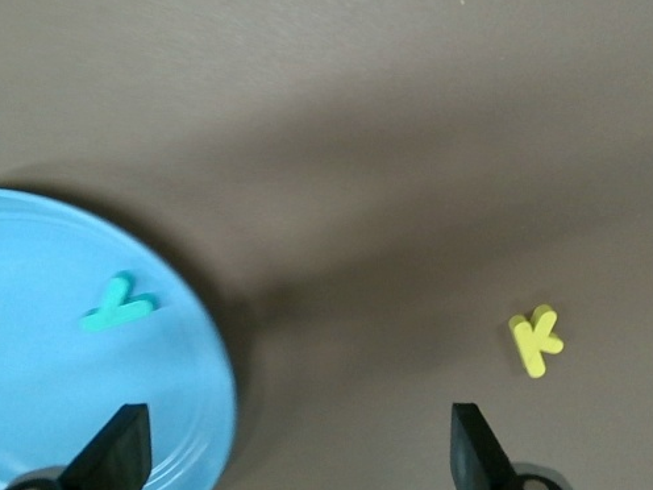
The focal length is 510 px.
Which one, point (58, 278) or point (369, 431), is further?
point (369, 431)

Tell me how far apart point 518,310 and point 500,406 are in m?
0.06

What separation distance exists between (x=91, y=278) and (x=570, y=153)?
228 millimetres

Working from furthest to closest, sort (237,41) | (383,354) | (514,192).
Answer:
1. (383,354)
2. (514,192)
3. (237,41)

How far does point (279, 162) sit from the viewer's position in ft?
0.75

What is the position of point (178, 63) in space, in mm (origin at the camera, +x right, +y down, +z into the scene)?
(-63, -77, 215)

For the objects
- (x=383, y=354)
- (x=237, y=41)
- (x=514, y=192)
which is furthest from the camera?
(x=383, y=354)

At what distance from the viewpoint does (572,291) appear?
0.25 metres

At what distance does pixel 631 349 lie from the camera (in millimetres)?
262

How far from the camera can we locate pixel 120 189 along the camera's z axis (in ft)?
0.76

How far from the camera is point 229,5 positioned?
20.8cm

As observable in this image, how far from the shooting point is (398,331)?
0.842ft

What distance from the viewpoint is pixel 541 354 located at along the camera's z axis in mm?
263

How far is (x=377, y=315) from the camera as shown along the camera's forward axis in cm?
25.4

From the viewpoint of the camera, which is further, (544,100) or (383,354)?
(383,354)

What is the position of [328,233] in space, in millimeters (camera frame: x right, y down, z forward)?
(1, -5, 240)

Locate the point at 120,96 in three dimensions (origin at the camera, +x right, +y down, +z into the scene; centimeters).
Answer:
(-8.9, -6.4, 21.9)

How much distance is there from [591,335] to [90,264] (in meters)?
0.25

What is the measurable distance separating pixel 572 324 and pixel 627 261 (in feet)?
0.13

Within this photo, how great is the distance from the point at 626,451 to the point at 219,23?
0.996 ft

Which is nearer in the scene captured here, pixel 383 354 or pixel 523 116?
pixel 523 116

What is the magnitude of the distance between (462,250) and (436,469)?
0.13 meters

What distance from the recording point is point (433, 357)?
26.2 centimetres
